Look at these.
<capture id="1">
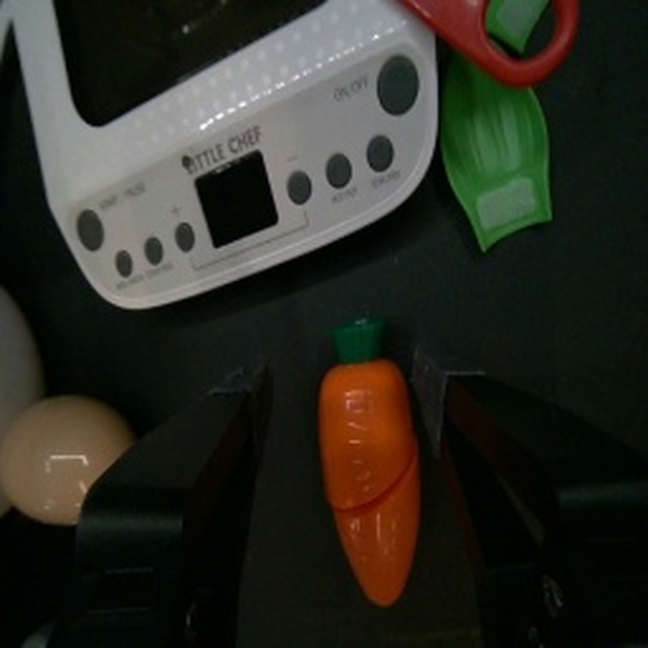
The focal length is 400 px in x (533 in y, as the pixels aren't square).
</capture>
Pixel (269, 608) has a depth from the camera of 0.185m.
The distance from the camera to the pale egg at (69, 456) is 0.162m.
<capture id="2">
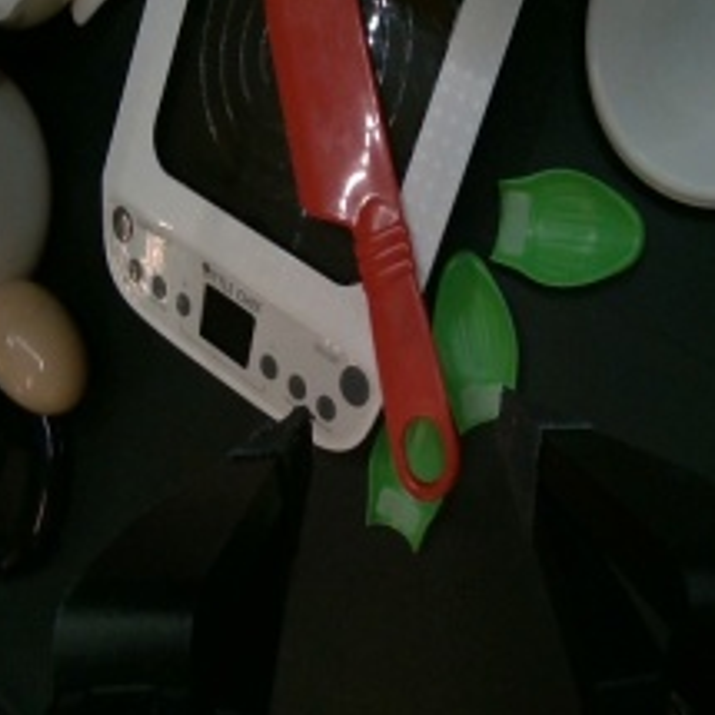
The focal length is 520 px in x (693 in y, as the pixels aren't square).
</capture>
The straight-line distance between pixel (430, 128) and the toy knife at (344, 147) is 0.033m.
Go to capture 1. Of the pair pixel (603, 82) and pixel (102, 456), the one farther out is pixel (102, 456).
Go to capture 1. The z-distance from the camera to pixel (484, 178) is 0.144m.
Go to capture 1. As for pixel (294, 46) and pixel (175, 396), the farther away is pixel (175, 396).
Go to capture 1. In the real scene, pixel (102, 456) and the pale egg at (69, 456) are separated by 0.013m, point to point.
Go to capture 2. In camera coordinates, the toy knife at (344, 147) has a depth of 0.199m.
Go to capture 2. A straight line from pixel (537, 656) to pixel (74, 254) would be 0.279m long.
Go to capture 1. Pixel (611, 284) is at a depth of 0.145m.
